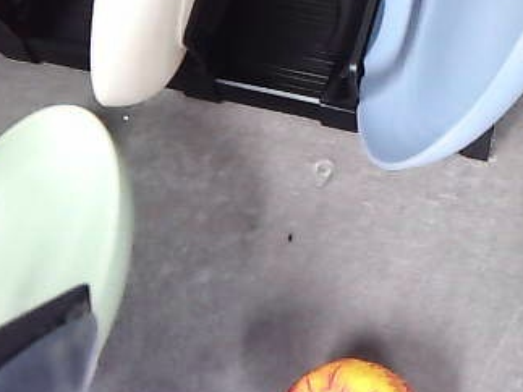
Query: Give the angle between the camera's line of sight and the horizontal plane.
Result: 71°
